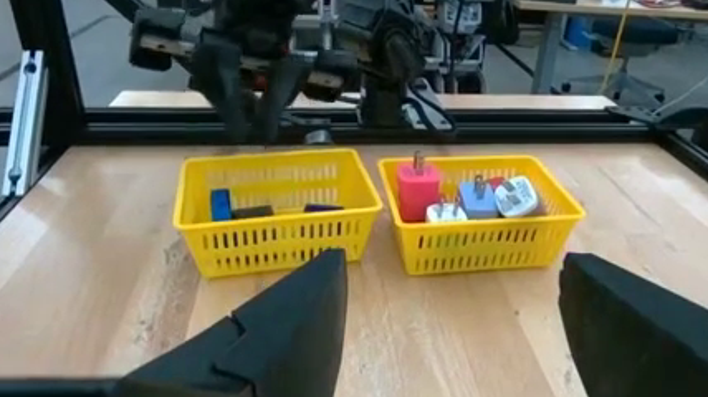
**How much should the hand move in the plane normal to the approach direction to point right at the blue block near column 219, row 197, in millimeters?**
left by 158 millimeters, down by 111 millimeters

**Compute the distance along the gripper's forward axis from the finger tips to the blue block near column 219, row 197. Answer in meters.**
0.30 meters

